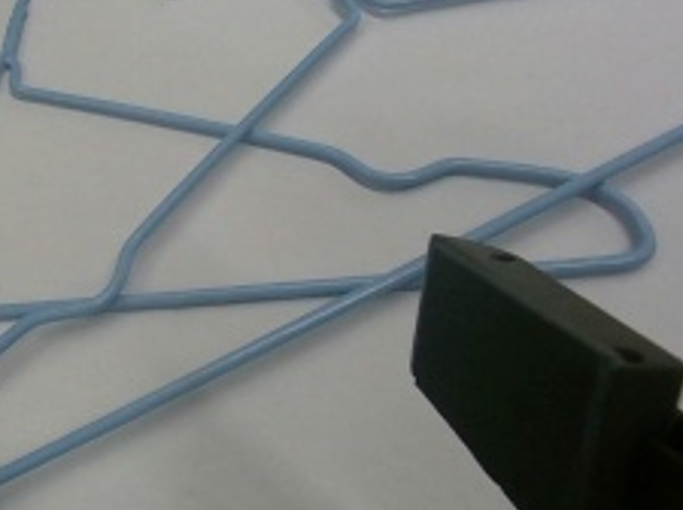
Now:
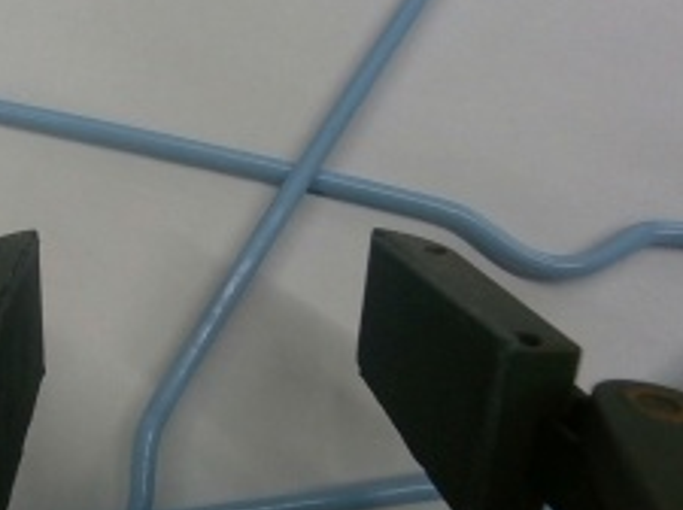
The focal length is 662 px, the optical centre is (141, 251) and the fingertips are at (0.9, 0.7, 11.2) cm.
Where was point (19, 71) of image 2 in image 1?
[94, 84]
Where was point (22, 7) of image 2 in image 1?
[102, 53]
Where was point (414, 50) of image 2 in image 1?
[323, 72]
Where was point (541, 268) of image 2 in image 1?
[383, 182]
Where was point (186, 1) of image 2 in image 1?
[194, 50]
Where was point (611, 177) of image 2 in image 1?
[437, 136]
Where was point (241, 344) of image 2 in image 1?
[193, 216]
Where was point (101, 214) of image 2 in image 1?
[125, 154]
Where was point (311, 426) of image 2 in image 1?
[232, 257]
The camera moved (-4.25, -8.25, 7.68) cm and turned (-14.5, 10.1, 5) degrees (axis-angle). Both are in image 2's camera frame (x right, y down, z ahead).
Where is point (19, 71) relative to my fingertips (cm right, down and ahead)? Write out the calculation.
Same point in image 1: (94, 84)
Lens distortion: small
Corrected for the turn = (94, 84) rotated by (14.5, -10.1, -5) degrees = (-63, -109)
Parallax in y = -109 - 71 = -180 px
Pixels from centre = -109 - 251 = -360 px
Depth = (focal length * move down - pixels from centre * move ahead) / parallax = (662 * (-8.25) - (-360) * 7.68) / (-180) = (-5461.5 - (-2764.8)) / (-180) = -2696.7 / (-180) = 15.0 cm
Right of the camera = (x - centre x) * depth / focal length = (19 - 141) * 15.0 / 662 = -2.8 cm
Down from the camera = (y - centre y) * depth / focal length = (71 - 251) * 15.0 / 662 = -4.1 cm
Offset = (right, down, depth) - fingertips = (-2.8, -4.1, 15.0) - (0.9, 0.7, 11.2) = (-3.7, -4.8, 3.8) cm
Between the fingers? no
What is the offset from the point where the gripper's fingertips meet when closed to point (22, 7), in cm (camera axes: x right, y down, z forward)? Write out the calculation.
Same point in image 1: (102, 53)
Lens distortion: small
Corrected for the turn = (102, 53) rotated by (14.5, -10.1, -5) degrees = (-58, -149)
Parallax in y = -149 - 7 = -156 px
Pixels from centre = -149 - 251 = -400 px
Depth = (focal length * move down - pixels from centre * move ahead) / parallax = (662 * (-8.25) - (-400) * 7.68) / (-156) = (-5461.5 - (-3072)) / (-156) = -2389.5 / (-156) = 15.3 cm
Right of the camera = (x - centre x) * depth / focal length = (22 - 141) * 15.3 / 662 = -2.8 cm
Down from the camera = (y - centre y) * depth / focal length = (7 - 251) * 15.3 / 662 = -5.6 cm
Offset = (right, down, depth) - fingertips = (-2.8, -5.6, 15.3) - (0.9, 0.7, 11.2) = (-3.7, -6.3, 4.1) cm
Between the fingers? no
